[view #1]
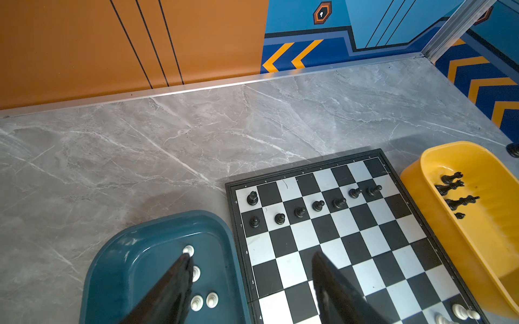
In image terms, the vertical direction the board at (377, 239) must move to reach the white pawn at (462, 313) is down.
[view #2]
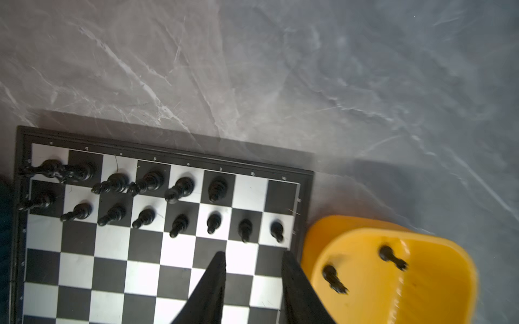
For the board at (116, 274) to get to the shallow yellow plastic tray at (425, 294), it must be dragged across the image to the right.
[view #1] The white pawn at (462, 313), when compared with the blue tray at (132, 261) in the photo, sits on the right.
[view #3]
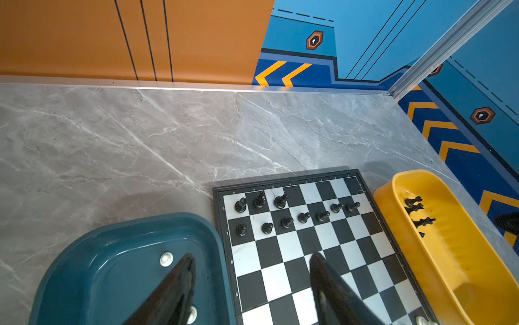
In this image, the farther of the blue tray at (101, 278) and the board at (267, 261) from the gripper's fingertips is the blue tray.
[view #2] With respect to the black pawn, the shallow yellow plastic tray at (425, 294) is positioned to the right in the frame.
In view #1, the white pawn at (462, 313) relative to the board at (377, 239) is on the right.
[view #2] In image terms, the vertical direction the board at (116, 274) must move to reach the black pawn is up.
